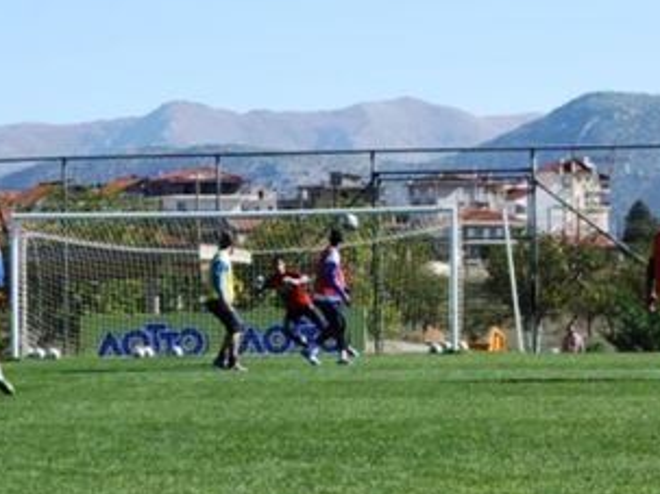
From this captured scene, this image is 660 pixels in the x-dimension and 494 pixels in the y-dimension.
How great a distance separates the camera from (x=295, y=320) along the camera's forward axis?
96.6 feet

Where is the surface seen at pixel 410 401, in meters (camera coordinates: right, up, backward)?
(0.70, -1.35, -17.46)

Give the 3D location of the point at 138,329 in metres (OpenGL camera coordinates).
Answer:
(-3.70, -1.60, -38.68)

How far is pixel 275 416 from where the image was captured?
606 inches

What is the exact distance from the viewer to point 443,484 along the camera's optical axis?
1013 centimetres

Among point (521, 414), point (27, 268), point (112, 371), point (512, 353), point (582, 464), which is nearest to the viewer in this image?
point (582, 464)

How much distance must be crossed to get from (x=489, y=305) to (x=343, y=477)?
144ft

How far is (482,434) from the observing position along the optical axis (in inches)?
526

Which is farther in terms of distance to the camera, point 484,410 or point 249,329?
point 249,329

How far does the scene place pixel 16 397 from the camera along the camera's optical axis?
19.1 metres

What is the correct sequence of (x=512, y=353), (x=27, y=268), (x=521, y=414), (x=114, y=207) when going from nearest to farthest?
(x=521, y=414)
(x=512, y=353)
(x=27, y=268)
(x=114, y=207)

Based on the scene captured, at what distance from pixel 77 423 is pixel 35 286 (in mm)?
27151

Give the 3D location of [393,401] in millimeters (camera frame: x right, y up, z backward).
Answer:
(550, -1348, -17488)

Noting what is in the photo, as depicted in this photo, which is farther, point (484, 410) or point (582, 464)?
point (484, 410)

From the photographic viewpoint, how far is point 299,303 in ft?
96.0

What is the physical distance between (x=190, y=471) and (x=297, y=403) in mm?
6318

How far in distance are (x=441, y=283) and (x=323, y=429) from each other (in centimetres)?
2950

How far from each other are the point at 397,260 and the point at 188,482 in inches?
1281

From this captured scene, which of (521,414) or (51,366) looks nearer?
(521,414)

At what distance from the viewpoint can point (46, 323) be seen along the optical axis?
135ft

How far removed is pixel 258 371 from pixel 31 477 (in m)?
15.7

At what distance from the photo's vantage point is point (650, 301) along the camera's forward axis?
2088 centimetres

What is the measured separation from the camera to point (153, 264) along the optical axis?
139 feet
